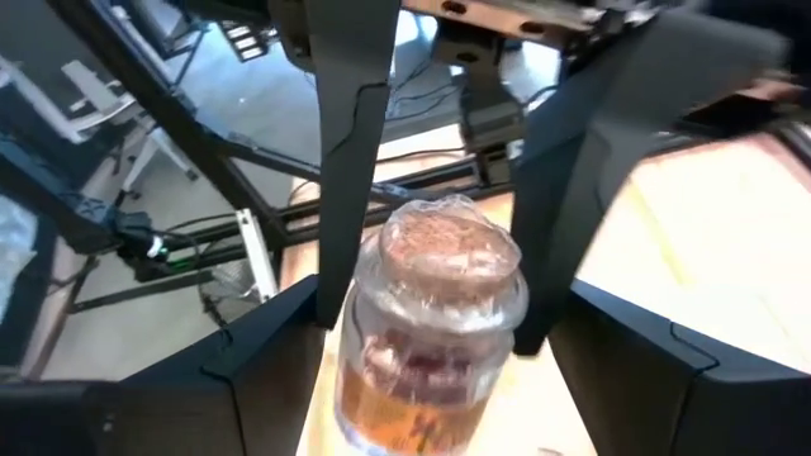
> What is the current distance between the fingertips and the spice jar @ (435, 310)?
~0.035m
